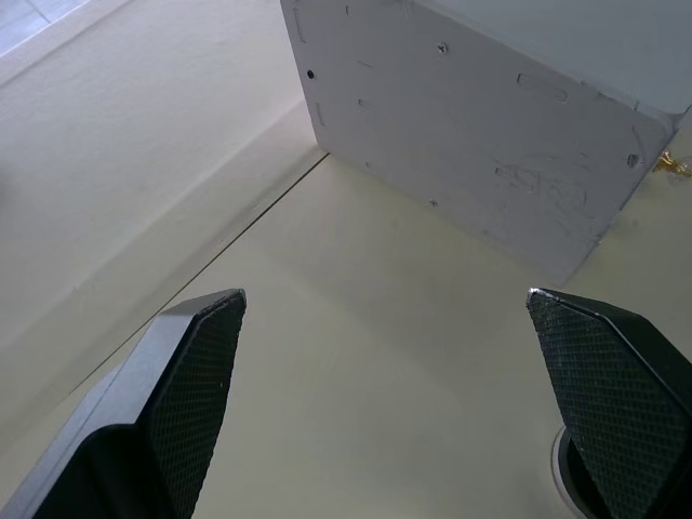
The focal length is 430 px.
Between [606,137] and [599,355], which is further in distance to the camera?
[606,137]

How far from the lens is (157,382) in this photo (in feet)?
0.204

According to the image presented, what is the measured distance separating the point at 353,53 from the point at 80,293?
0.792ft

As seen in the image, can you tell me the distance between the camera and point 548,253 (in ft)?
0.739

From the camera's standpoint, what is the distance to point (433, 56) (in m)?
0.176

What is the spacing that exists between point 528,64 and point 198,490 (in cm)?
16.2

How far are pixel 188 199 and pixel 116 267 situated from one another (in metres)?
0.070

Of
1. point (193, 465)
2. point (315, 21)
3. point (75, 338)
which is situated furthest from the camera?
point (75, 338)

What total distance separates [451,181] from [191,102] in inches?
9.71

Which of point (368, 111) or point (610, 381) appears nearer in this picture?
point (610, 381)

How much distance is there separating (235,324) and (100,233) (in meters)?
0.276

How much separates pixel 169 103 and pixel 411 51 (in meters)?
0.264

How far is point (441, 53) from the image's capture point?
17.2cm

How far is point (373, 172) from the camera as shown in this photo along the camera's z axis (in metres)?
0.290

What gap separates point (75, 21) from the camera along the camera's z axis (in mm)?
461

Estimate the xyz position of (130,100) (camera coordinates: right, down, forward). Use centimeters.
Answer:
(-19.3, -14.1, 37.8)

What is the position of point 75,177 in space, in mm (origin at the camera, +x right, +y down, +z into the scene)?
(-223, -66, 348)

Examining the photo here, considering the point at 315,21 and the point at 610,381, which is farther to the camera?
the point at 315,21

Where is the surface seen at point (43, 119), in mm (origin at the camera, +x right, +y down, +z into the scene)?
(-275, -126, 384)

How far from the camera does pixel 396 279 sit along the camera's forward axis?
0.258m

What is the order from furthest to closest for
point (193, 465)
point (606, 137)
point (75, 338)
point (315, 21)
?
point (75, 338) > point (315, 21) > point (606, 137) > point (193, 465)

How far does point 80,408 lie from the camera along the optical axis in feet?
0.198

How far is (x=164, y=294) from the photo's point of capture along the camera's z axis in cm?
28.1
